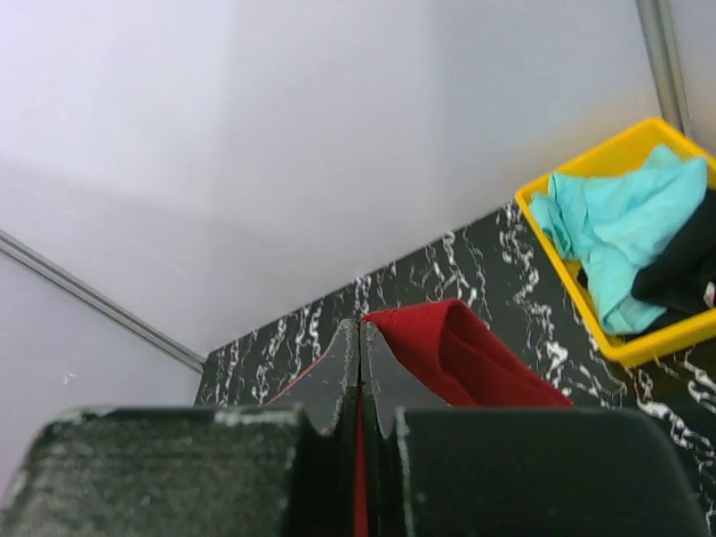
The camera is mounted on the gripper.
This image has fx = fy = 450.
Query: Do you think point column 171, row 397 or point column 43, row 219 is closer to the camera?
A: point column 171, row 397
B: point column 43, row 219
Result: B
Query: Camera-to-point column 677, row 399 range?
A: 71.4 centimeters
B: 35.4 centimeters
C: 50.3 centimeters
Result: C
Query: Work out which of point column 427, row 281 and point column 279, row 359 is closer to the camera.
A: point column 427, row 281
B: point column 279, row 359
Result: A
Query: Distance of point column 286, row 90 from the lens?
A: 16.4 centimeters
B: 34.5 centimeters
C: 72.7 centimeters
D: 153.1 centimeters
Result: C
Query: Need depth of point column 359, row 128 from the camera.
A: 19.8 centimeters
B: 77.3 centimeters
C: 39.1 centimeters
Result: B
